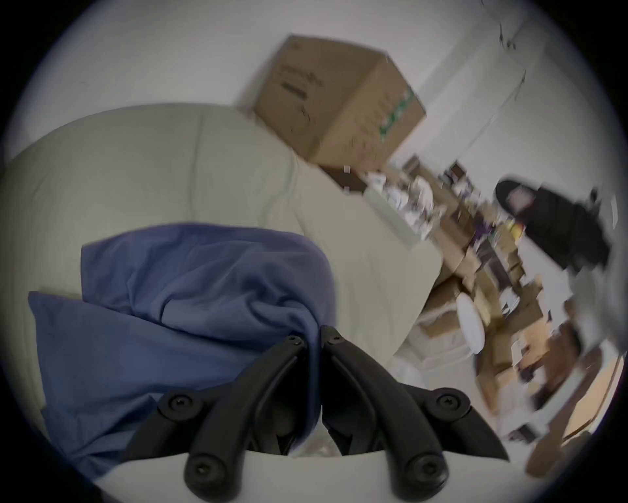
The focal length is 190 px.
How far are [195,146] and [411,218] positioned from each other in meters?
0.77

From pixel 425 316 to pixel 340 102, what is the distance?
0.95 meters

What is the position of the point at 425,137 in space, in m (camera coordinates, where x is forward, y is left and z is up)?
(1.809, -1.422, 1.471)

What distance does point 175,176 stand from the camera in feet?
0.95

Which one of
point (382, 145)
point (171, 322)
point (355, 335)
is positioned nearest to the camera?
point (171, 322)

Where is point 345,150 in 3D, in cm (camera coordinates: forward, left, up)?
(67.8, -12.7, 41.4)

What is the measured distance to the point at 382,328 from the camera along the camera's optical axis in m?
0.33

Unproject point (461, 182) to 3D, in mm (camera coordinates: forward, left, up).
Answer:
(1749, -1836, 874)

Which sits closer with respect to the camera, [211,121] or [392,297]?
[392,297]

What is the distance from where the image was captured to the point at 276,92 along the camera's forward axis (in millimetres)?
628

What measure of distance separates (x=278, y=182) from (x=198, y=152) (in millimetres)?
229

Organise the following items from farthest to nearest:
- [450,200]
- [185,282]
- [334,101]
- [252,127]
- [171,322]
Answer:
[450,200]
[252,127]
[334,101]
[185,282]
[171,322]

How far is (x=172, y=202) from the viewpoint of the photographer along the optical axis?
257 millimetres

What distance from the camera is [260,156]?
0.49m

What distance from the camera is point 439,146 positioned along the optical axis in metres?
1.83

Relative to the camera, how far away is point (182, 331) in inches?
6.00

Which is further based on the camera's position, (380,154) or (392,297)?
(380,154)

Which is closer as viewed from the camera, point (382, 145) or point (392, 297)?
point (392, 297)

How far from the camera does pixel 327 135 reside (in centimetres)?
56.1

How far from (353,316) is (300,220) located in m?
0.22

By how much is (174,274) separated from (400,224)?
652 millimetres

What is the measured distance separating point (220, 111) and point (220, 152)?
424 millimetres

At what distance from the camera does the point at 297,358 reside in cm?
7.8
